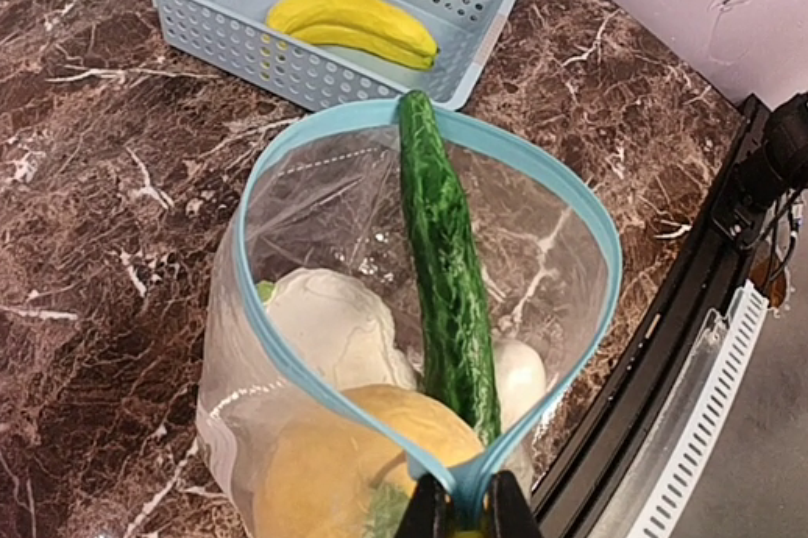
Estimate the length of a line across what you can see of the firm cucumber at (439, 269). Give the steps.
Physical span ≈ 2.5 cm
Edge pixels: (417, 272), (479, 265)
Apparent span = √((479 − 417)² + (272 − 265)²) = 62 px
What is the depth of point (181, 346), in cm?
32.4
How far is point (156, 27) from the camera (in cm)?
44.1
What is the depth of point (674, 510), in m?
0.369
